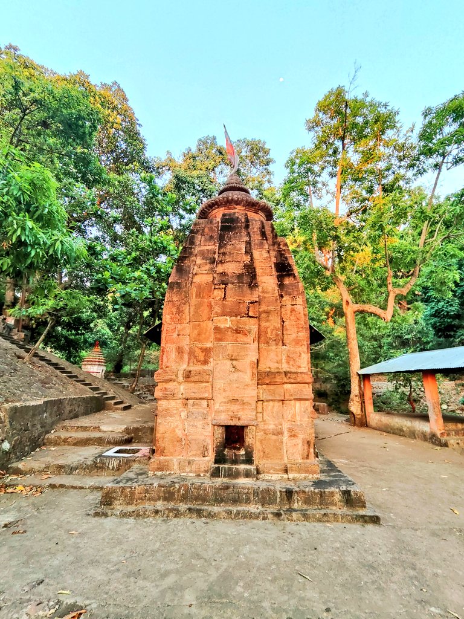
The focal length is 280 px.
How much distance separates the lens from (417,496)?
4.49 metres

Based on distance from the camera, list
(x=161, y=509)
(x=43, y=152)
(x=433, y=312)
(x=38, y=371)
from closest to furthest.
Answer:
(x=161, y=509), (x=38, y=371), (x=43, y=152), (x=433, y=312)

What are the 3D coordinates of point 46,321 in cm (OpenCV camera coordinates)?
(-985, 63, 1515)

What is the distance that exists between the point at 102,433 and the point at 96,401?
134 inches

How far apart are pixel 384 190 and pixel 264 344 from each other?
11586 millimetres

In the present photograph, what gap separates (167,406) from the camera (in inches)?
164

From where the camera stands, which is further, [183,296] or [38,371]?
[38,371]

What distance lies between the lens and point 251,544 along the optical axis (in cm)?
284

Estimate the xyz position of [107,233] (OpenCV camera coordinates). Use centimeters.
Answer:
(-642, -392, 1473)

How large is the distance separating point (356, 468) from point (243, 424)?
3.59 meters

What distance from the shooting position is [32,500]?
162 inches

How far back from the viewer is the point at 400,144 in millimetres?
12211

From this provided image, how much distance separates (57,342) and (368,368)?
17.2 metres

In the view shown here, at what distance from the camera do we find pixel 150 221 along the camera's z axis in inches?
397

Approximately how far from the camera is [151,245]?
1028cm

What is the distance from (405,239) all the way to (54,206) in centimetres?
1211

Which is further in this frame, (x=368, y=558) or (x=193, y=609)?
(x=368, y=558)

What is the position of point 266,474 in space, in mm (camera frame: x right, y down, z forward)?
(472, 2239, 3871)

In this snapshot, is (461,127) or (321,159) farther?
(321,159)

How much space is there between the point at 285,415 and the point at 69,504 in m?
3.26

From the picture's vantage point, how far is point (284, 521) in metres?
3.29

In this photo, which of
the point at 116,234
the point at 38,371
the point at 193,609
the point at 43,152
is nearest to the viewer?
the point at 193,609

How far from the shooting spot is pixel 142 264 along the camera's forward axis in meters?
11.3
